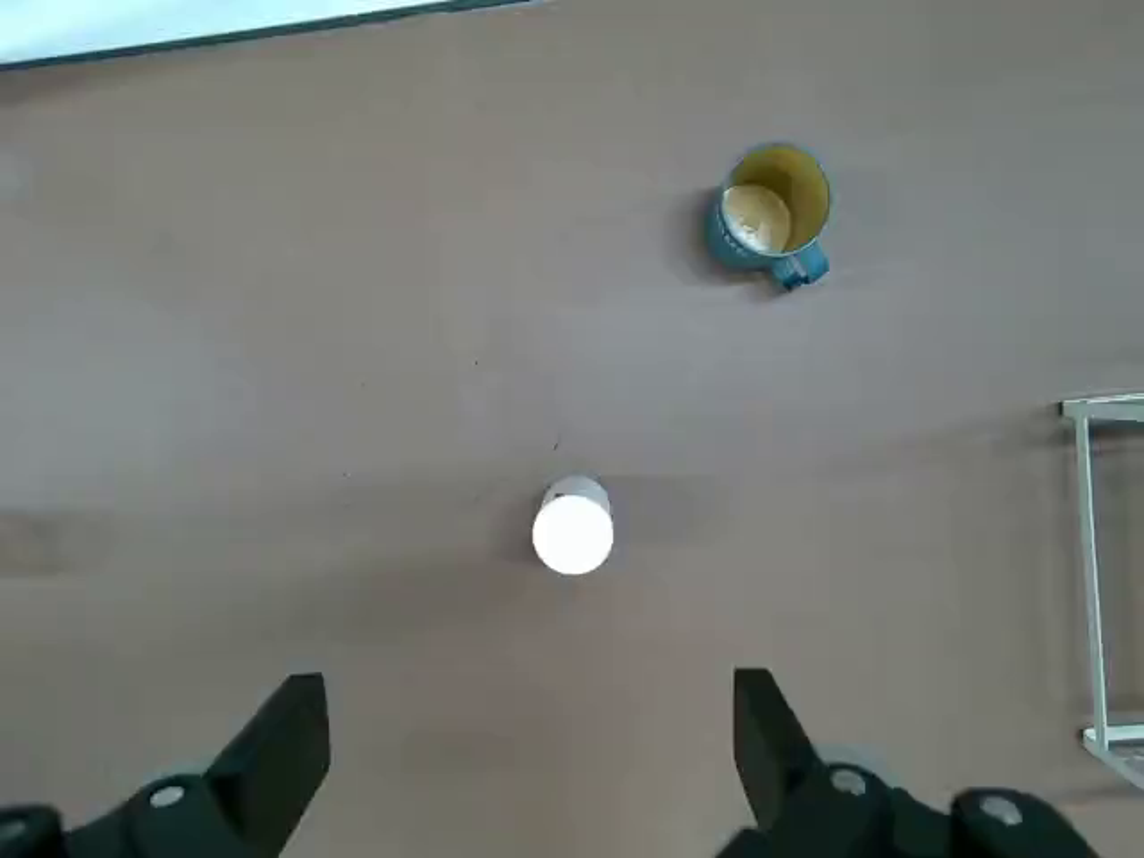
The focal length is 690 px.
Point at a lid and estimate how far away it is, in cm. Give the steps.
Pixel: (572, 529)
Edges: (533, 535), (612, 535)
Size in the image = 612 - 533 = 79 px
Physical size ≈ 5.6 cm
Distance = focal length · physical size / size in the image = 690 · 5.6 / 79 = 48.9 cm
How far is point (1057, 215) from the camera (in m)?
0.57
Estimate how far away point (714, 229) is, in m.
0.54
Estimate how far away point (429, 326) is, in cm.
59.6
